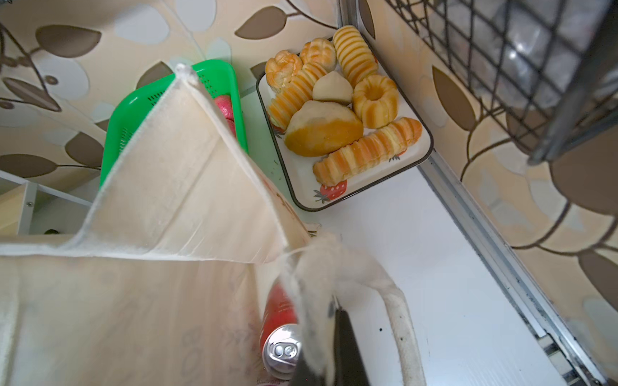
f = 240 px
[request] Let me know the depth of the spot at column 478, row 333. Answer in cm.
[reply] 30.3 cm
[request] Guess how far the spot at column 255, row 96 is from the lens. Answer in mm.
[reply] 560 mm
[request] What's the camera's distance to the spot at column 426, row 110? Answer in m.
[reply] 0.424 m
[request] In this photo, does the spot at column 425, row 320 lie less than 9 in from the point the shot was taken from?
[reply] no
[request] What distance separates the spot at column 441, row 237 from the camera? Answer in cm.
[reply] 35.4 cm
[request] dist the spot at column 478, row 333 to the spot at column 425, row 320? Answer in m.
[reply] 0.065 m
